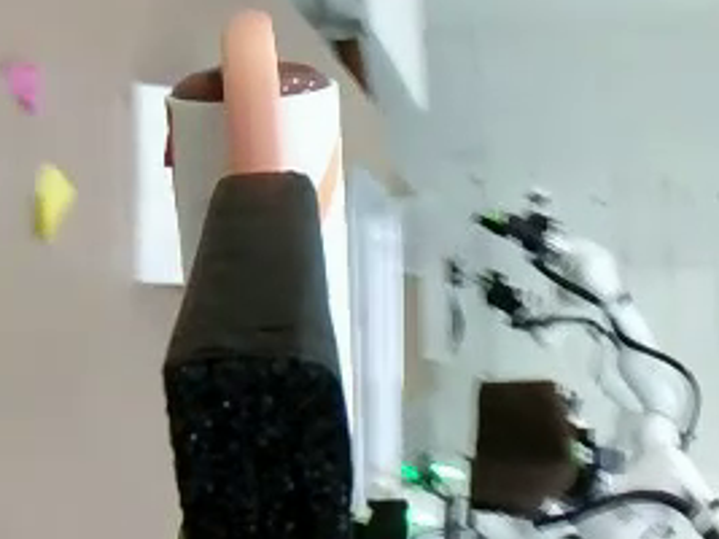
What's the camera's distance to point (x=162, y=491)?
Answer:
19.9 in
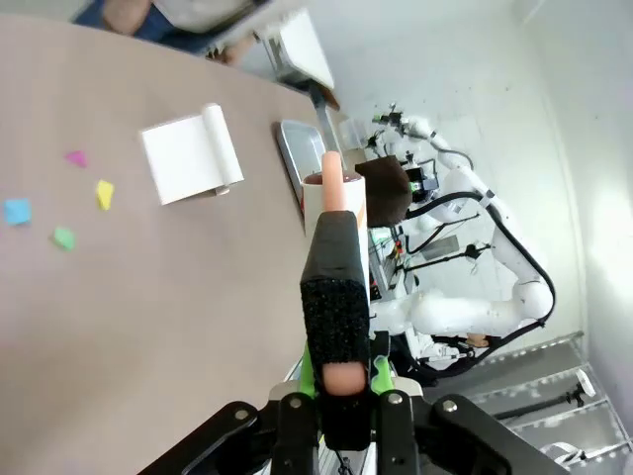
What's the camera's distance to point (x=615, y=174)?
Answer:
83.8 in
